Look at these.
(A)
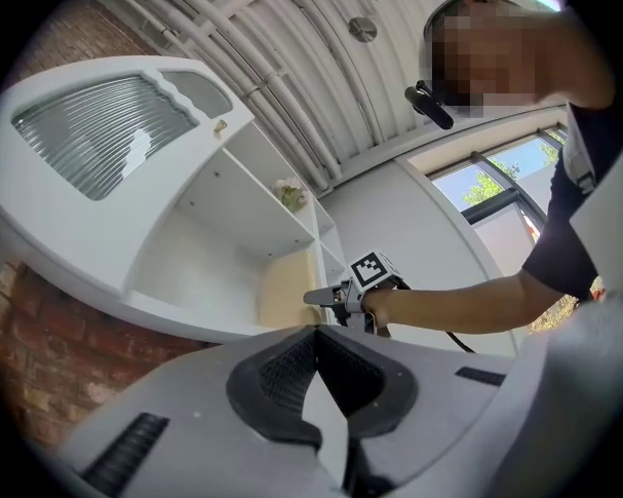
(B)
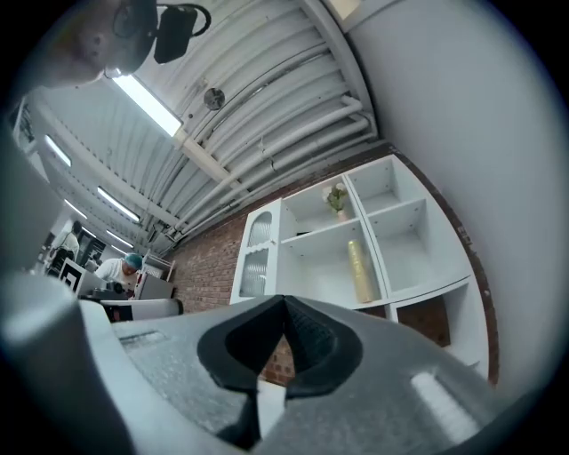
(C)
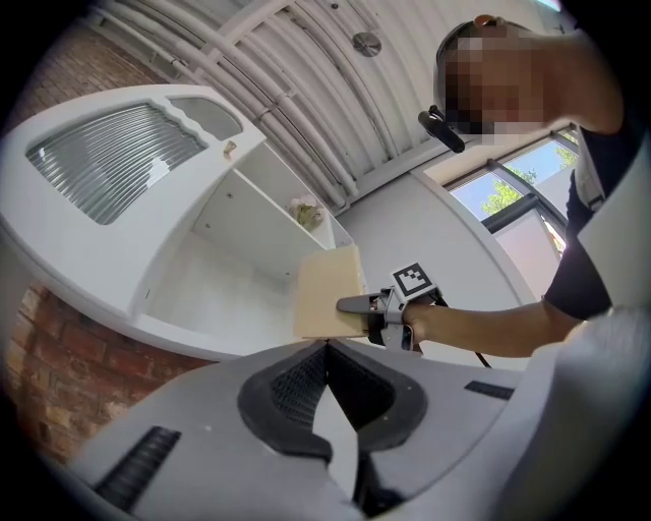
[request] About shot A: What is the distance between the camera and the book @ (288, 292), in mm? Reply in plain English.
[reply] Somewhere near 418mm.
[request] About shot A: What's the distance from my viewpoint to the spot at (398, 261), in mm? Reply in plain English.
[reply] 1040mm or so.
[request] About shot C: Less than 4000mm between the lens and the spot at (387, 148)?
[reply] yes
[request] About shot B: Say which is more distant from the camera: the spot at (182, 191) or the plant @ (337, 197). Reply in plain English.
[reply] That would be the spot at (182, 191).
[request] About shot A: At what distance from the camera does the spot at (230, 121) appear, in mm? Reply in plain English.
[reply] 322mm.
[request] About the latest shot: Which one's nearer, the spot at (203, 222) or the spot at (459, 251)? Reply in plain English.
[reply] The closer one is the spot at (203, 222).
